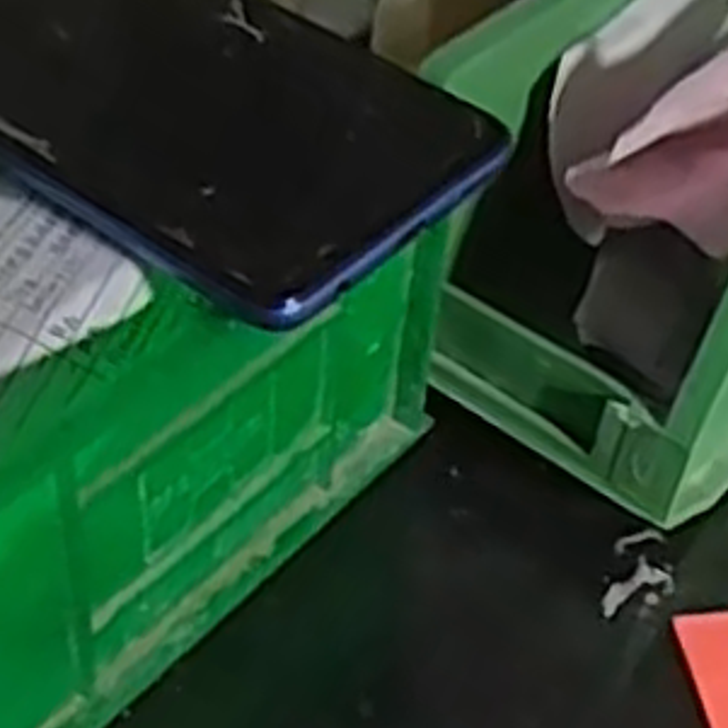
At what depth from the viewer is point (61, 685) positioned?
29.5 centimetres

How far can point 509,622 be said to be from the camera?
0.334 metres

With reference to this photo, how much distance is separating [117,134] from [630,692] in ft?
0.535

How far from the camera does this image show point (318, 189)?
0.905ft

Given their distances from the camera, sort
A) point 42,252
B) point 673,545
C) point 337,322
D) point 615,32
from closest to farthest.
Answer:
point 42,252, point 337,322, point 673,545, point 615,32

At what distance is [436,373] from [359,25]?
0.298 feet

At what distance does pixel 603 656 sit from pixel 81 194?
6.05 inches

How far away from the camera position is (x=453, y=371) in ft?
1.171

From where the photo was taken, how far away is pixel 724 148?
38.2 centimetres

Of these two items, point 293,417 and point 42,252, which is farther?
point 293,417

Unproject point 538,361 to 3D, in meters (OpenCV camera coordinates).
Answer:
(0.041, -0.001, 0.346)

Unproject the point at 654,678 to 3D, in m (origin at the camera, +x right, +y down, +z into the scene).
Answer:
(0.065, 0.071, 0.325)

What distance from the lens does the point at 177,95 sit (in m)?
0.298

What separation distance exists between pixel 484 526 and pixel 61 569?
118mm

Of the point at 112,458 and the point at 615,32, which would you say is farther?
the point at 615,32

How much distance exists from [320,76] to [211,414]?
7.2 centimetres

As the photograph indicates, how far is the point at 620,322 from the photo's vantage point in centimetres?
39.3

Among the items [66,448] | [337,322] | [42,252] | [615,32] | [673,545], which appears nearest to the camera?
[66,448]

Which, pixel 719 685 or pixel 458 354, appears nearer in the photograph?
pixel 719 685

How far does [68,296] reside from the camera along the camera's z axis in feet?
0.917

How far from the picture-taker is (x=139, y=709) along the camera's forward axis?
31.2cm

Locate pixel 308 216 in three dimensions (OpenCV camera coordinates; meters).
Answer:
(-0.010, -0.027, 0.272)

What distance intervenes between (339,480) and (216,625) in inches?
1.97
